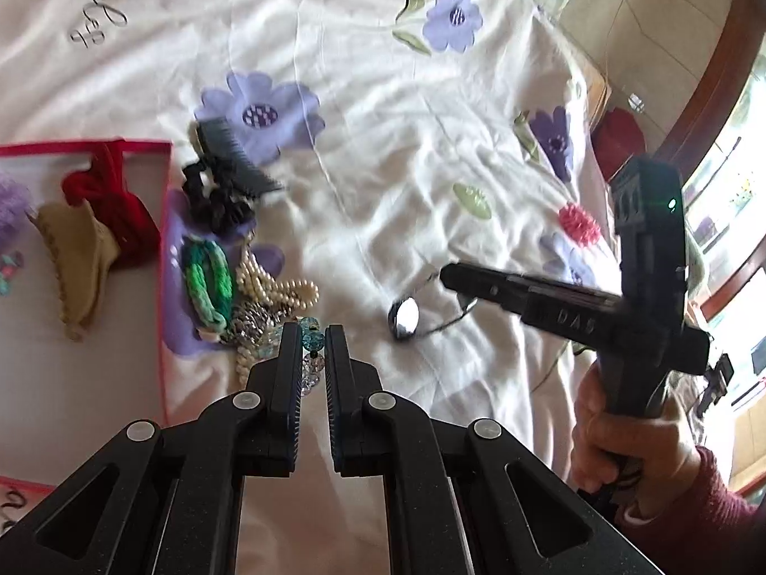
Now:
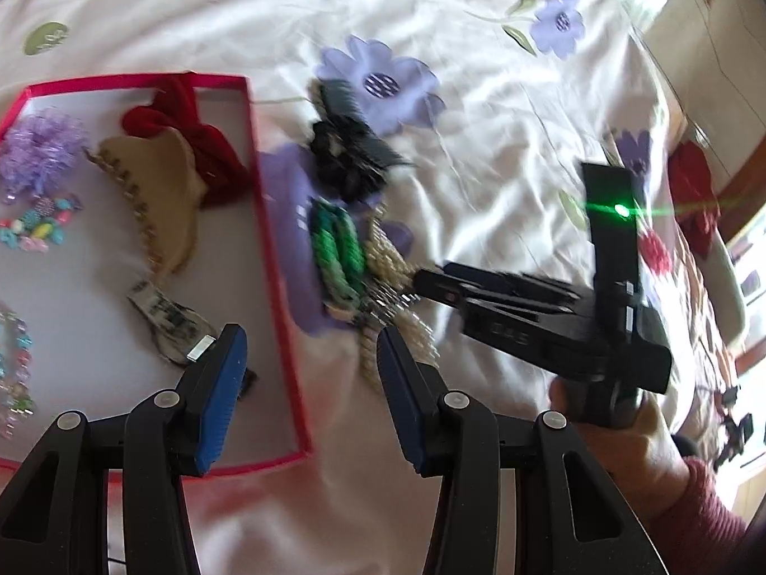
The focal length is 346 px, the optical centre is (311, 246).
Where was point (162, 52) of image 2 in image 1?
[59, 118]
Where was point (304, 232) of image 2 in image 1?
[175, 269]
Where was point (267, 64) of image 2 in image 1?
[150, 115]
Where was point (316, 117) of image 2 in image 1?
[194, 159]
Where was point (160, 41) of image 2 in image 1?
[57, 107]
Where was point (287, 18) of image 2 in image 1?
[169, 65]
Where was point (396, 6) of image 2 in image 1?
[277, 34]
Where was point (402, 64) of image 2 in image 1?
[282, 90]
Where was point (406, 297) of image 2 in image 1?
[276, 314]
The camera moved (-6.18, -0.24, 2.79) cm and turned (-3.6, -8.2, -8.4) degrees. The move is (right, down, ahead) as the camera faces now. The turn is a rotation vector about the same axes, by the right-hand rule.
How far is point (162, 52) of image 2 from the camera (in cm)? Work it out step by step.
In image 1: (59, 118)
Lens distortion: too large to triangulate
Depth ≈ 28.3 cm
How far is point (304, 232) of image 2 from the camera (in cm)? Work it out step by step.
In image 1: (175, 269)
Lens distortion: too large to triangulate
Depth ≈ 23.2 cm
